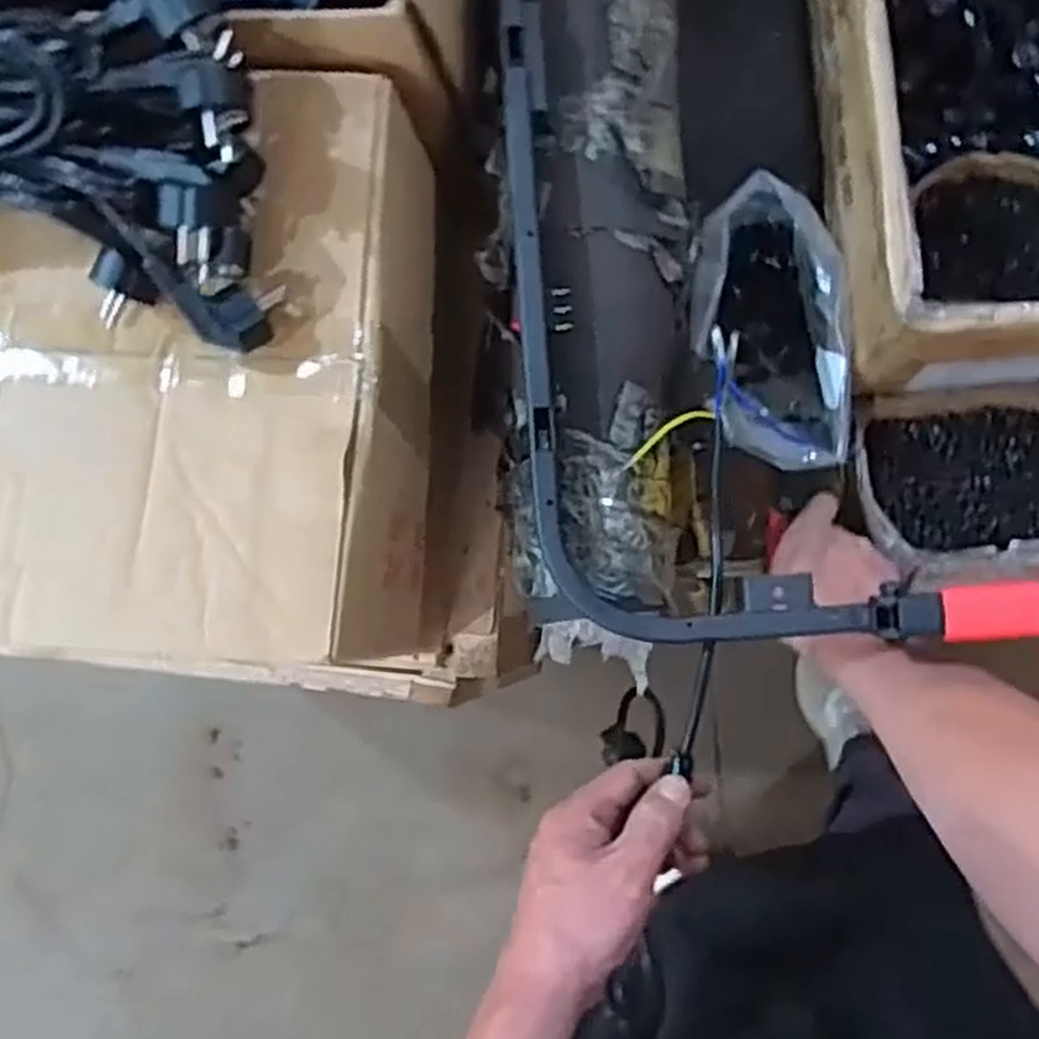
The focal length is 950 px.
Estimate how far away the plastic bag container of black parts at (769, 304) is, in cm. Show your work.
Endpoints: (763, 171), (788, 475)
Physical size ≈ 23.2 cm
Size in the image = √((788 - 763)² + (475 - 171)²) = 305 px
Distance from the camera = focal length · physical size / size in the image = 950 · 23.2 / 305 = 72.3 cm
